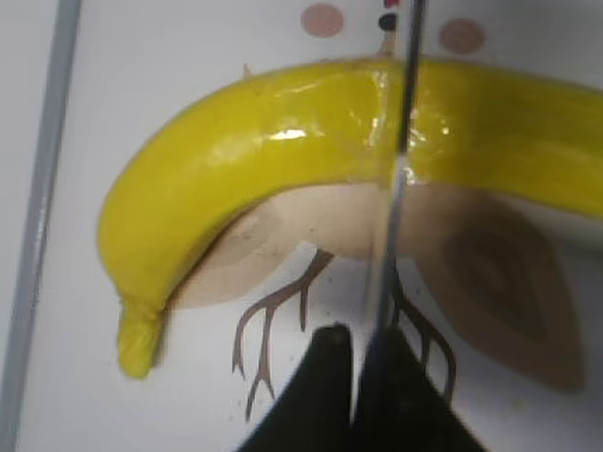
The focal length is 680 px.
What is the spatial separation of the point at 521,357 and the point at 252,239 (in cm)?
8.0

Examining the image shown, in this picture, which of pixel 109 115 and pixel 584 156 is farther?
pixel 109 115

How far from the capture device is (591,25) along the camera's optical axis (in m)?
0.172

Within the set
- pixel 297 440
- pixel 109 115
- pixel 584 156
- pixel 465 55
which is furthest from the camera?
pixel 109 115

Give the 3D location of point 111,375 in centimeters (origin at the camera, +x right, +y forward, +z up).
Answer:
(-5.5, 20.7, -4.3)

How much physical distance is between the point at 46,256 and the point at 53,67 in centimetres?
5.5

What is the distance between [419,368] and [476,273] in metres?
0.086

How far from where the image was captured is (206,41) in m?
0.191

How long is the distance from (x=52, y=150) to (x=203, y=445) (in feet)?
0.316

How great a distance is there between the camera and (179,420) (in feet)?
0.673

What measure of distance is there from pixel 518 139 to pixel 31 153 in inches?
5.47

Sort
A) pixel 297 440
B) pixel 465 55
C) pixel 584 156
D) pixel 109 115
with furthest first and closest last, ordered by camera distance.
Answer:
pixel 109 115 → pixel 465 55 → pixel 584 156 → pixel 297 440

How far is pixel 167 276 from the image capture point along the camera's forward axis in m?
0.164

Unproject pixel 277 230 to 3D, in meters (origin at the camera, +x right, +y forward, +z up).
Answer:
(-0.007, 0.190, -0.001)

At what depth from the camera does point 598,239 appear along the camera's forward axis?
0.575 ft

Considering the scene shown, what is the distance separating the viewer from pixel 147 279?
0.165m

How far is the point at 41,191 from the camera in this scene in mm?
208

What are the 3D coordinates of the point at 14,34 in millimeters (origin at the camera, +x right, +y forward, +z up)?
(-83, 204, 56)

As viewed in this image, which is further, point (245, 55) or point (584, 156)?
point (245, 55)

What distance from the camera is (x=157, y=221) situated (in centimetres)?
16.3

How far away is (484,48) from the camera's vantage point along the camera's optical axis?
17.6 centimetres

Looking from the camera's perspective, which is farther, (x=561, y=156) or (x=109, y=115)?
(x=109, y=115)

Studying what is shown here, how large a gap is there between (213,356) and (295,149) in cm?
7.1
